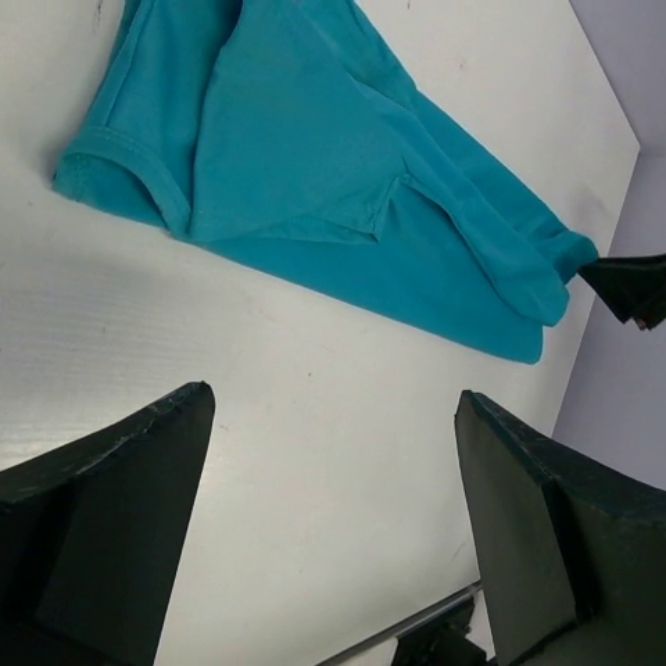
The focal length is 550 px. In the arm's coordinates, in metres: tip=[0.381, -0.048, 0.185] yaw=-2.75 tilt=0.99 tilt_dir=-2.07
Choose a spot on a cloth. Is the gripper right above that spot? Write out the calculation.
Cloth: at (262, 131)
Where the gripper would land: (65, 295)
Offset right in the image ~ 0.098 m
Offset up in the image ~ 0.074 m
Image right, in the arm's axes = (cos(yaw), sin(yaw)) = (cos(-2.75), sin(-2.75)) = (-0.924, -0.382)
Image up, in the arm's axes = (-sin(yaw), cos(yaw)) = (0.382, -0.924)
Move = offset right * image right + offset up * image up = 0.098 * (-0.924, -0.382) + 0.074 * (0.382, -0.924) = (-0.062, -0.106) m
Goal = tip + move = (0.381, -0.048) + (-0.062, -0.106) = (0.319, -0.154) m
Distance to move = sqrt((-0.062)**2 + (-0.106)**2) = 0.123 m
Lined up (within 0.02 m)? 0.123 >= 0.02, so no
